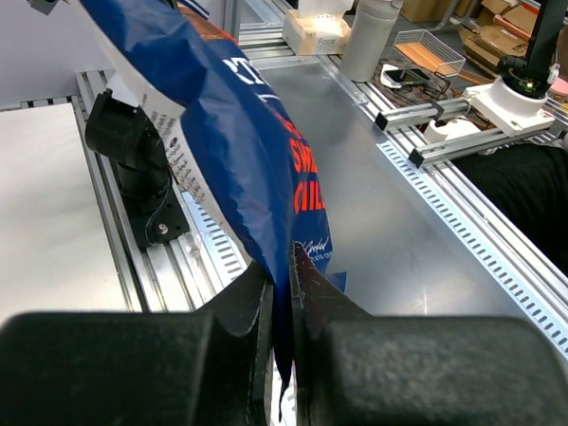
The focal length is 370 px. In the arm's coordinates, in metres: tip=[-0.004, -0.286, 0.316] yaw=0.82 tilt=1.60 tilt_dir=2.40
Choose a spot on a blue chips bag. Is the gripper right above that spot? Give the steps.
Blue chips bag: at (236, 151)
Where the gripper would land: (284, 249)
Gap right in the picture ≈ -0.022 m
Gap up in the picture ≈ -0.004 m
Picture right, in the arm's axes = (cos(yaw), sin(yaw)) = (cos(0.82), sin(0.82)) = (0.682, 0.731)
Picture up, in the arm's axes = (-sin(yaw), cos(yaw)) = (-0.731, 0.682)
Move = gap right * picture right + gap up * picture up = -0.022 * (0.682, 0.731) + (-0.004) * (-0.731, 0.682) = (-0.012, -0.019) m
New position = tip + move = (-0.004, -0.286) + (-0.012, -0.019) = (-0.016, -0.305) m
Length of the move = sqrt((-0.012)^2 + (-0.019)^2) = 0.022 m
Lined up (within 0.02 m)? 0.022 >= 0.02, so no
